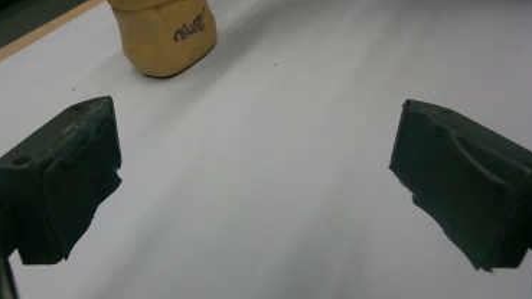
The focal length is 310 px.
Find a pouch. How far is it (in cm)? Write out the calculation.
Position in the image: (165, 16)
Endpoints: (119, 32), (208, 6)
Size in pixels = √((208 − 119)² + (32 − 6)²) = 93 px
Actual size ≈ 7.5 cm
Distance = focal length × actual size ÷ size in pixels = 310 × 7.5 ÷ 93 = 25.0 cm
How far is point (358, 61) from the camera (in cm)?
23.6
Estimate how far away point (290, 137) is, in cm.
19.3
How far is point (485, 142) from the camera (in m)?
0.069
